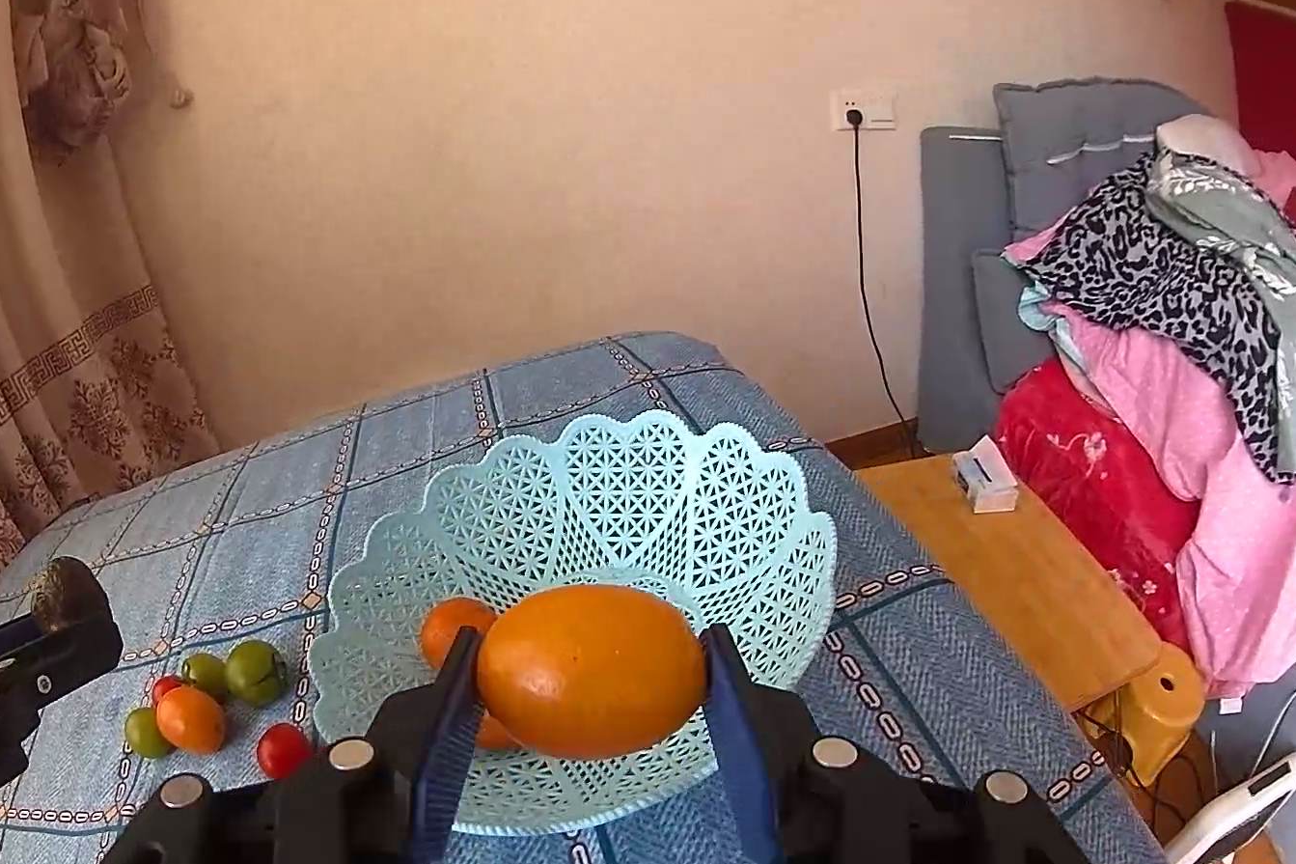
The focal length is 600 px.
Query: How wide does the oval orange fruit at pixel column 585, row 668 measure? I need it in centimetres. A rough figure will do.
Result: 4 centimetres
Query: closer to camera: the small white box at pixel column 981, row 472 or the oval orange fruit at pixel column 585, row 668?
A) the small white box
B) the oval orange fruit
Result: B) the oval orange fruit
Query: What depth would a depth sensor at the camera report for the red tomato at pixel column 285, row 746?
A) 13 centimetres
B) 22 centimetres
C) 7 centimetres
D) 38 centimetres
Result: B) 22 centimetres
